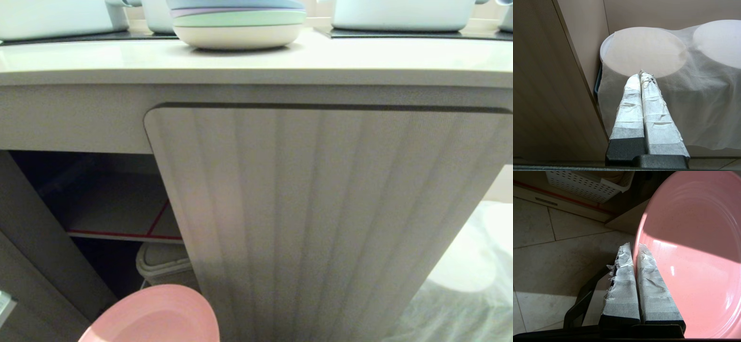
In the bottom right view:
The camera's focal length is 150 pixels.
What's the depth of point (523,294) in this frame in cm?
approx. 55.8cm
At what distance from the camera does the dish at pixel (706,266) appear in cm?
approx. 17.5cm
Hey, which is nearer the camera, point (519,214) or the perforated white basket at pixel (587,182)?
the perforated white basket at pixel (587,182)
